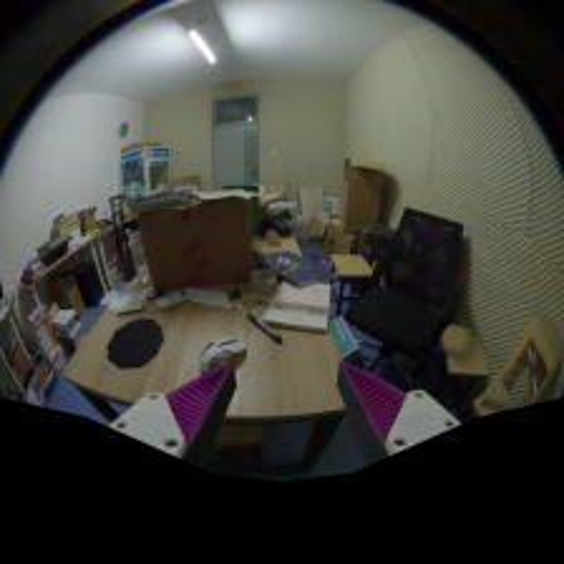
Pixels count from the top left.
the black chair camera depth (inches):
51.4
